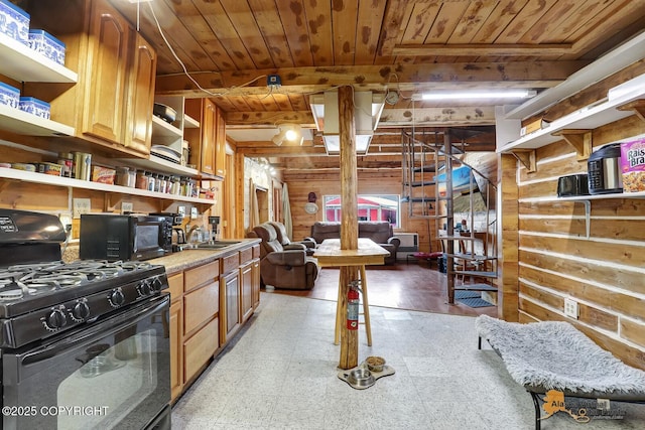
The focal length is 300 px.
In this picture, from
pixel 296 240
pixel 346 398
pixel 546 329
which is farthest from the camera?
pixel 296 240

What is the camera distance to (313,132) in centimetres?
507

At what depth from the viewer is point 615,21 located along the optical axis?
1791mm

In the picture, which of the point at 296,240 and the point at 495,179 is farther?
the point at 296,240

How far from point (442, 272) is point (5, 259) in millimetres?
6170

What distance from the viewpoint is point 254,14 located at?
1.81 meters

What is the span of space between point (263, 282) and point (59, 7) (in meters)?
3.86

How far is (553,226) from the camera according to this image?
2471 mm

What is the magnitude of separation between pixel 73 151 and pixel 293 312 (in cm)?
257

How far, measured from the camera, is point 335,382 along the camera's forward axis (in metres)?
2.03

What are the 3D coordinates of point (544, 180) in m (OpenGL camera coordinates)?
(1.94, 0.30, -2.58)

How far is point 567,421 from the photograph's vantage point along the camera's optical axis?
5.39ft

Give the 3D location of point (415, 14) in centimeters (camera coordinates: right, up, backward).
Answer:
(56, 121, -179)

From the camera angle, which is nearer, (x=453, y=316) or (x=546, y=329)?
(x=546, y=329)

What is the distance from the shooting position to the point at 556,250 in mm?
2443

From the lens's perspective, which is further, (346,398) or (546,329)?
(546,329)

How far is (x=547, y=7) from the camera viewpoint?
1719mm

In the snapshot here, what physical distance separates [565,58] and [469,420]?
2630 millimetres

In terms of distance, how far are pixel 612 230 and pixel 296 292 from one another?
3.57 metres

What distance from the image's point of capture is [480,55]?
2238mm

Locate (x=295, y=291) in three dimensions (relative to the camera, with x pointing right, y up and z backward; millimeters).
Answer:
(-409, -1173, -4523)

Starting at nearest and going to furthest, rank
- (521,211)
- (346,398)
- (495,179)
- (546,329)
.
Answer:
(346,398) → (546,329) → (521,211) → (495,179)

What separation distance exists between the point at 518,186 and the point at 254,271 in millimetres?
2888
